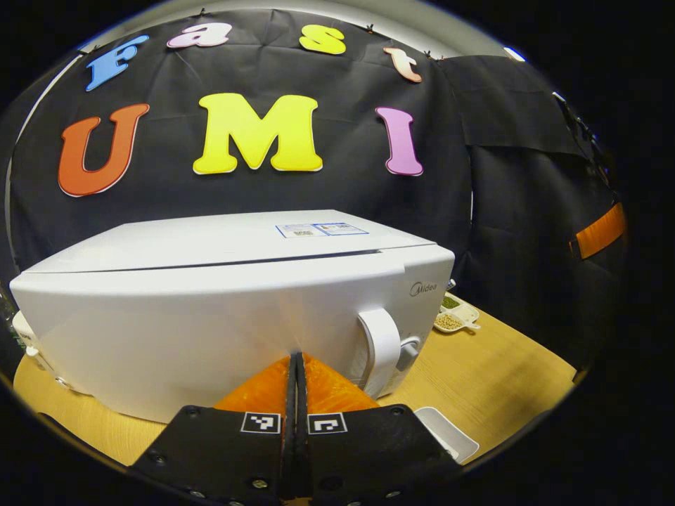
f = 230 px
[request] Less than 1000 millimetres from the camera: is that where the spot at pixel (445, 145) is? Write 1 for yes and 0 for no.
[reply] 1
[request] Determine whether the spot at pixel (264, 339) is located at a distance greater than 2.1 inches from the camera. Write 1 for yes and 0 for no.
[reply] 1
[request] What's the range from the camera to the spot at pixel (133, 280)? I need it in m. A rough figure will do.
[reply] Somewhere near 0.09 metres.
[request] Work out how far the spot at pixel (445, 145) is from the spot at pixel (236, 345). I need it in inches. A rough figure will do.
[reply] It comes to 37 inches.
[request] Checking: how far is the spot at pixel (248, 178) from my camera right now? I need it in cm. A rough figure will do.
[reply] About 49 centimetres from the camera.
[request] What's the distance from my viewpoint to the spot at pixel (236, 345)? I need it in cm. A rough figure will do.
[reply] It's about 11 centimetres away.
